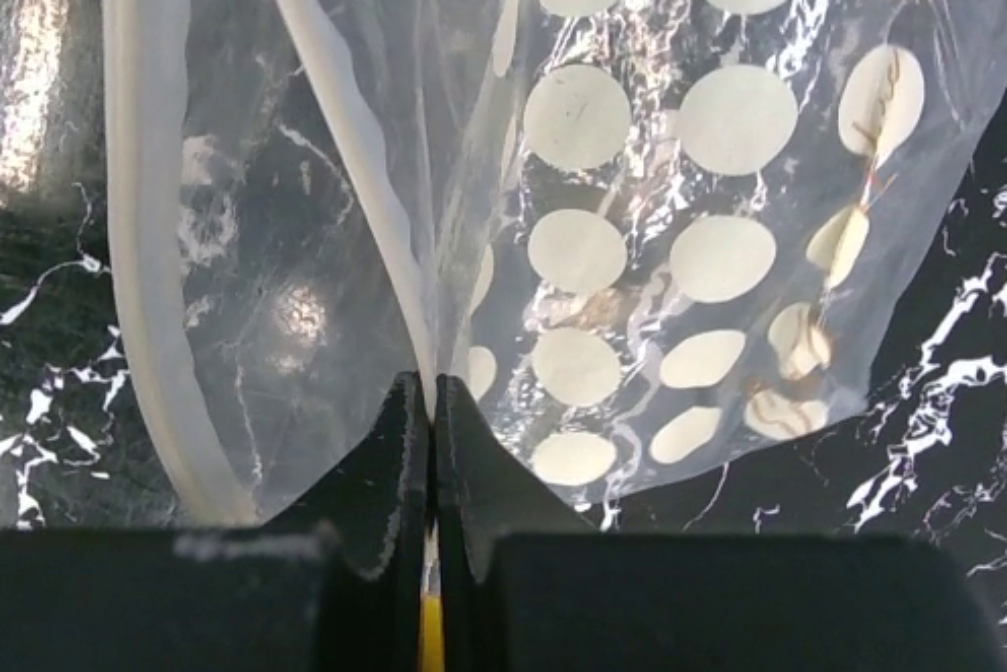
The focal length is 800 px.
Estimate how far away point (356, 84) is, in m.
0.25
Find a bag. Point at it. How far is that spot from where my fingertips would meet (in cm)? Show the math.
Where the fingertips would meet: at (430, 394), depth: about 14.9 cm
Bag: at (583, 104), depth: about 24.6 cm
Ahead = object depth - fingertip depth = 24.6 - 14.9 = 9.7 cm
Right of the fingertips: about 4.6 cm
Down from the fingertips: about -7.7 cm
Total distance = sqrt(ahead^2 + right^2 + down^2) = sqrt(9.7^2 + 4.6^2 + (-7.7)^2) = 13.2 cm
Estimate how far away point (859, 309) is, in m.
0.30
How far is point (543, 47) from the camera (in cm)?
23.9
